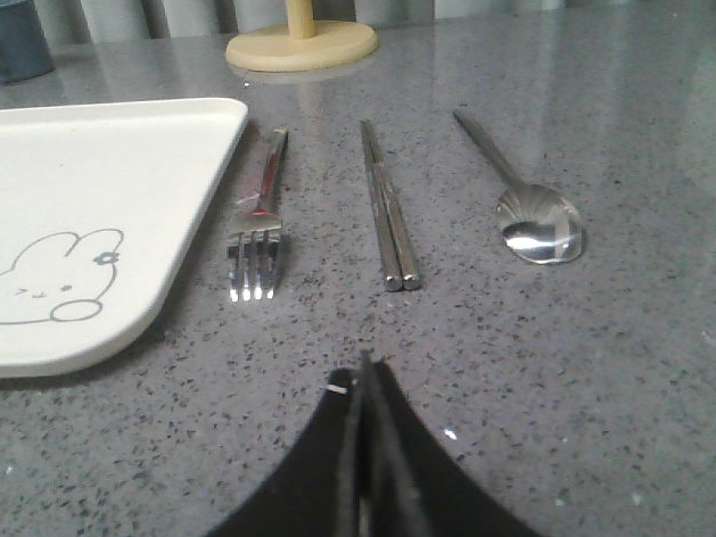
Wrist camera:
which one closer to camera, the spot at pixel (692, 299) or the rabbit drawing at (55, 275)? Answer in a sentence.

In the depth comparison of the spot at pixel (692, 299) and the rabbit drawing at (55, 275), the closer one is the spot at pixel (692, 299).

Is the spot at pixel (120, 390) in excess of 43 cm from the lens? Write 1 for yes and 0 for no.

0

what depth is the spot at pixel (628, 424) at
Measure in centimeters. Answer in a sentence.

Relative to the camera, the spot at pixel (628, 424) sits at a depth of 16.8 cm.

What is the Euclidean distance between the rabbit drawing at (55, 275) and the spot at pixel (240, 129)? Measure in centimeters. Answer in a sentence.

In the real scene, the rabbit drawing at (55, 275) and the spot at pixel (240, 129) are separated by 15.0 cm, point to point.

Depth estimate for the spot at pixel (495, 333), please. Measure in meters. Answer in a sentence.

The distance from the camera to the spot at pixel (495, 333) is 0.203 m.

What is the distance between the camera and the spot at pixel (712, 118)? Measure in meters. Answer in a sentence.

From where the picture was taken, the spot at pixel (712, 118) is about 0.345 m away.

